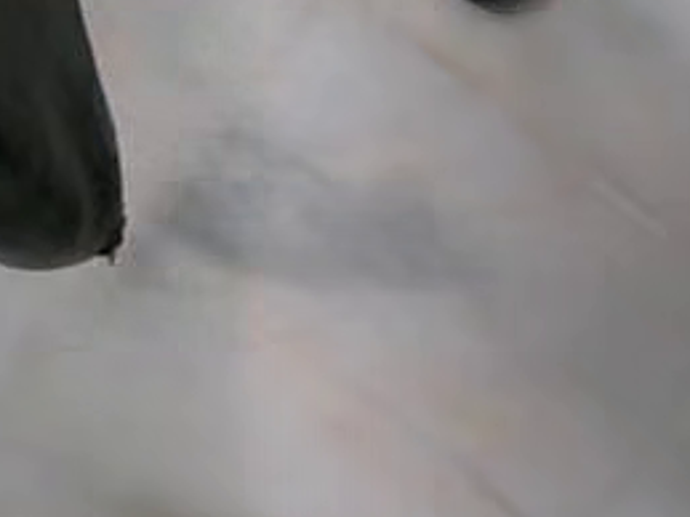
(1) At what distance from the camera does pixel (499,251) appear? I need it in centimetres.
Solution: 62.4 cm
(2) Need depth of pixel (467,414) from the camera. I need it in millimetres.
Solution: 638 mm
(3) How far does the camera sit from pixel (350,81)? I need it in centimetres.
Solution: 62.8 cm
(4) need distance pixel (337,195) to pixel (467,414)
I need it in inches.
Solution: 6.0 in
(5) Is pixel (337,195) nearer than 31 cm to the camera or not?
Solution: no
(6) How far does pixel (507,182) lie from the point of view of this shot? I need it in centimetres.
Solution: 62.1 cm
